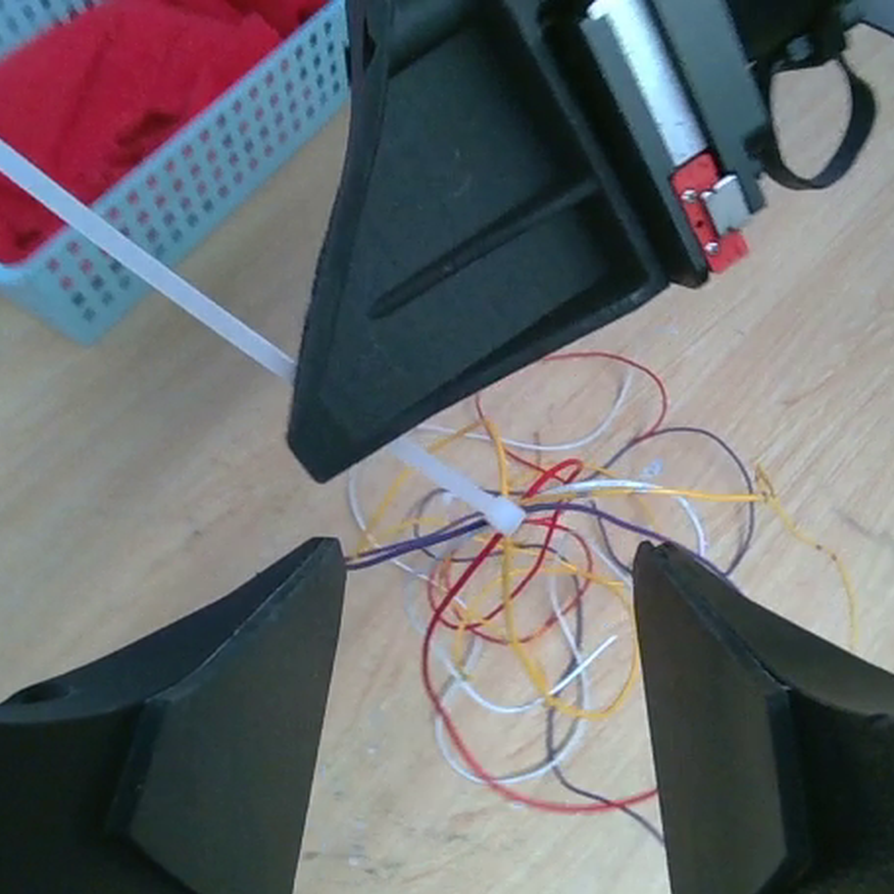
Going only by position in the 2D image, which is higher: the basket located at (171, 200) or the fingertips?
The basket located at (171, 200) is higher in the 2D image.
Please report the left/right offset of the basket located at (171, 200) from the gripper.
Looks like 18.3 centimeters to the left.
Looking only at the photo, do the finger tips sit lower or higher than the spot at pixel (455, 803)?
The finger tips are higher in the photo.
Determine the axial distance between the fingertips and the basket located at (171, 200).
Around 34.1 centimeters forward.
